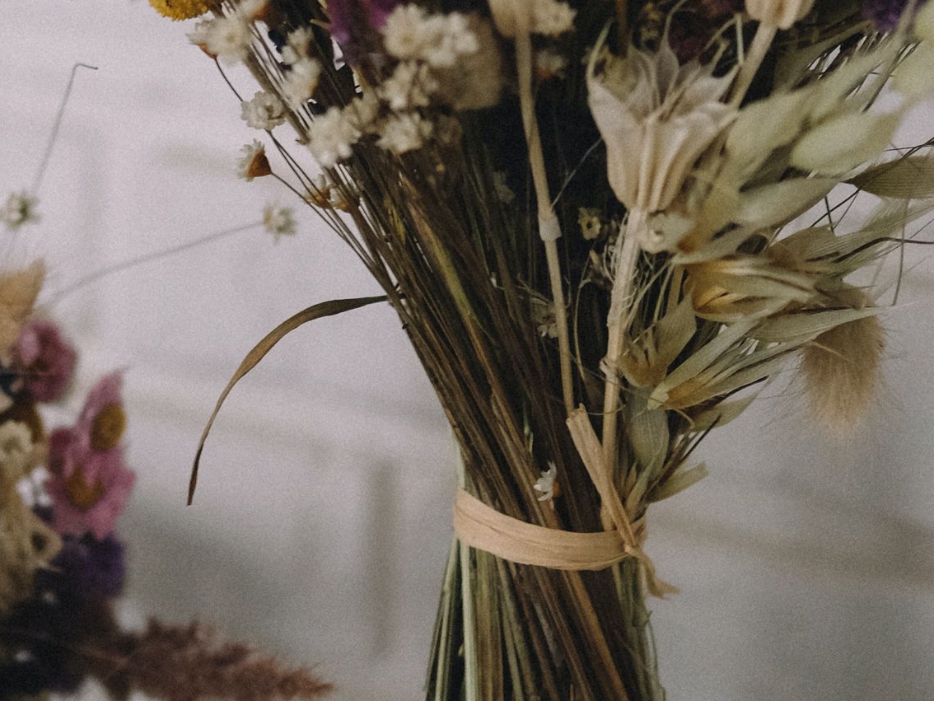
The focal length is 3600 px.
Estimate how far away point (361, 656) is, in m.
0.884
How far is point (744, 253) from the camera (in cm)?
64.0
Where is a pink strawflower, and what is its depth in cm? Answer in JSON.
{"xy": [91, 464], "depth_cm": 80.5}
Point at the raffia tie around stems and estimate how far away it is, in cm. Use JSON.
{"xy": [549, 543], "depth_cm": 66.1}
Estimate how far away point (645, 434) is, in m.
0.658
